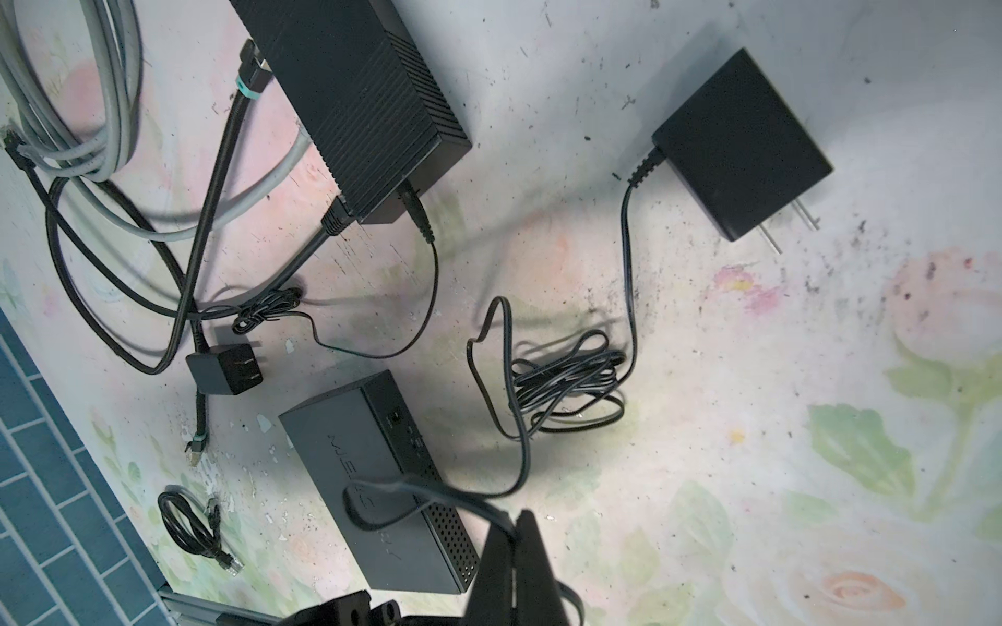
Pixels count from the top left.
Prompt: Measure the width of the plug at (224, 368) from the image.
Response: About 5.4 cm

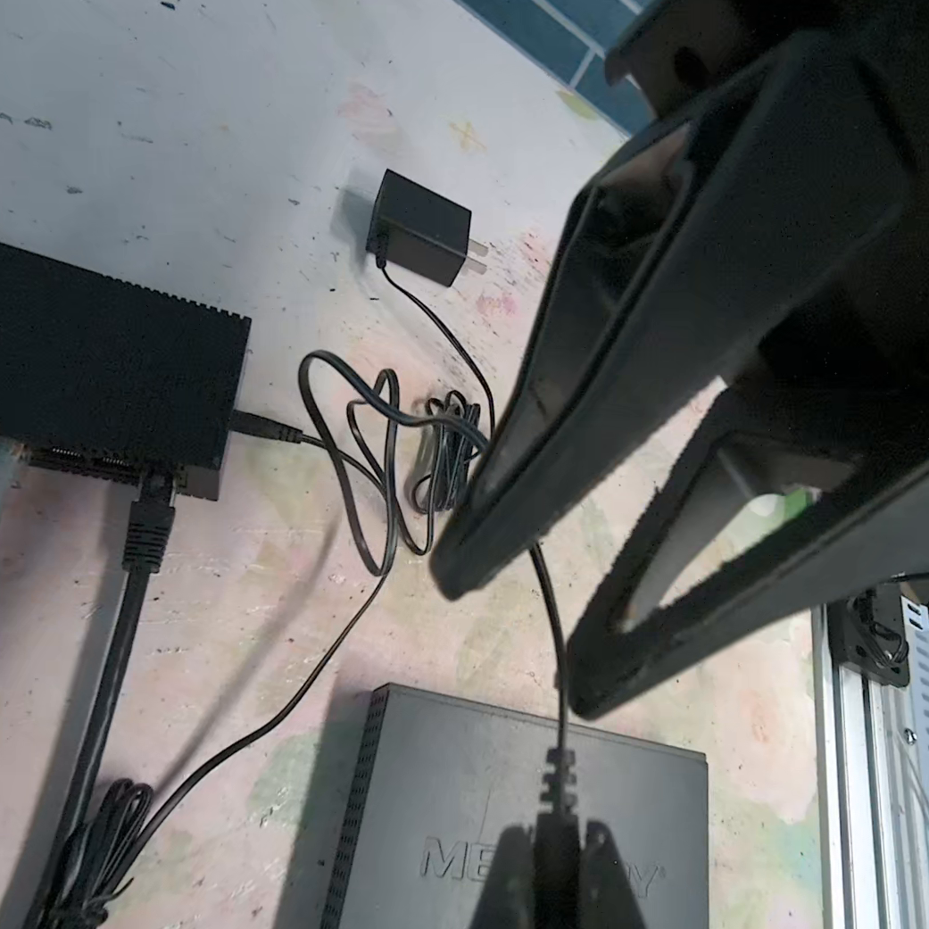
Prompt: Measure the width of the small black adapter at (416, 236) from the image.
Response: About 4.9 cm

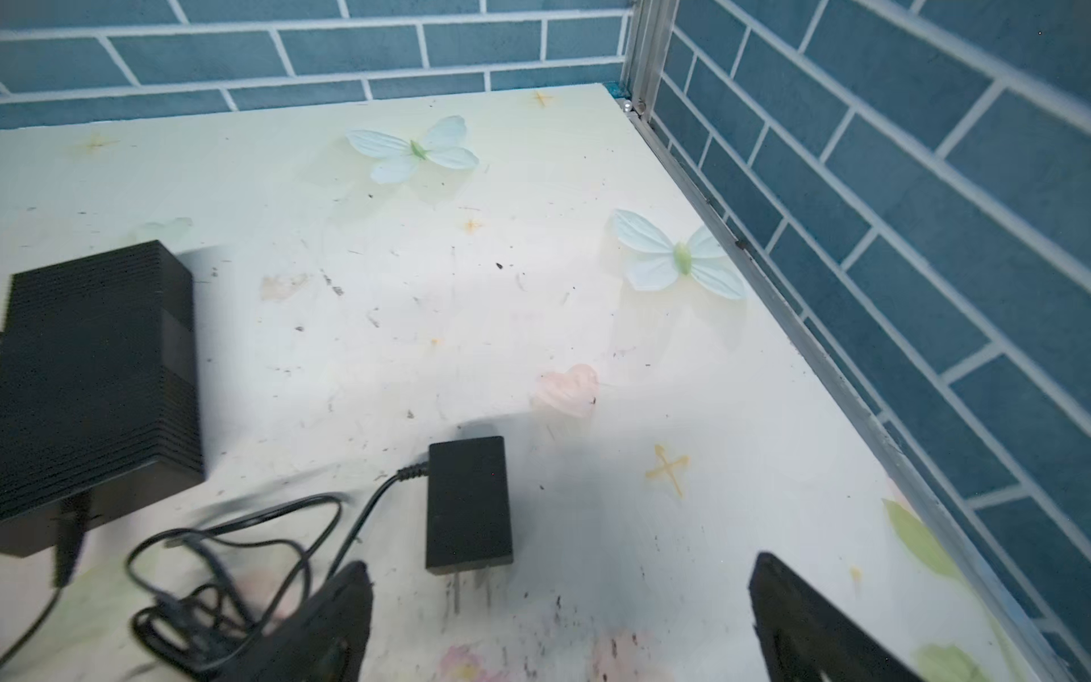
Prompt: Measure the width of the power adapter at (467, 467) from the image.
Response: About 3.4 cm

